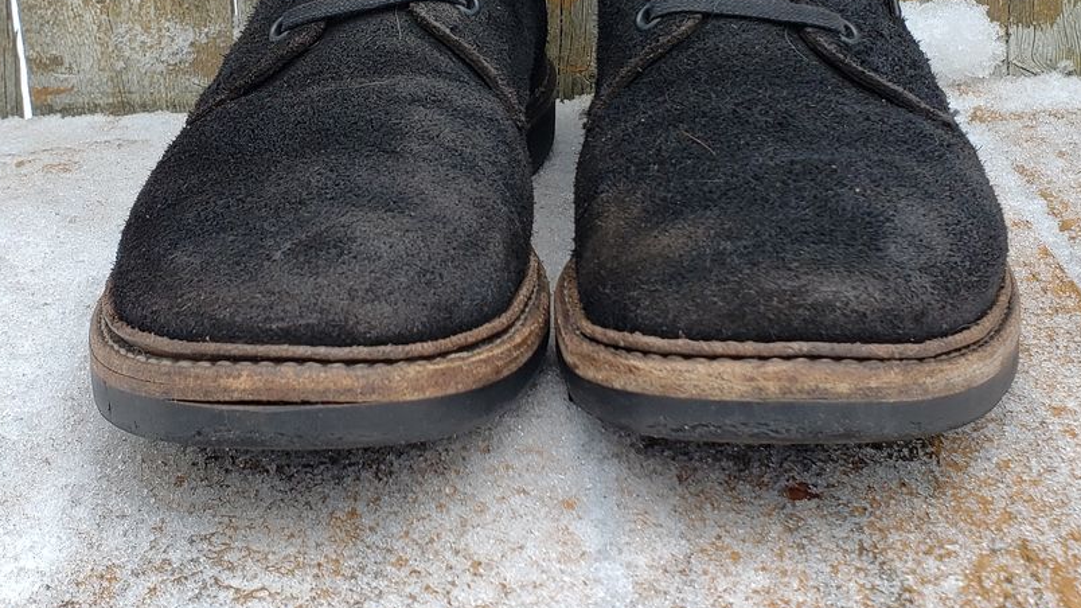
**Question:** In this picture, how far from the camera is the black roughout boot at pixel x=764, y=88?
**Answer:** around 489 millimeters

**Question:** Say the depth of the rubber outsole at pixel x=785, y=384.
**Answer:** around 418 millimeters

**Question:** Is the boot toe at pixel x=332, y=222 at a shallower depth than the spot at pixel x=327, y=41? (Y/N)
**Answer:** Y

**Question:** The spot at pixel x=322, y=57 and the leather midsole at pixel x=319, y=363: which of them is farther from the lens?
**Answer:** the spot at pixel x=322, y=57

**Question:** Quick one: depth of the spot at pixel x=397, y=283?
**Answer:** around 433 millimeters

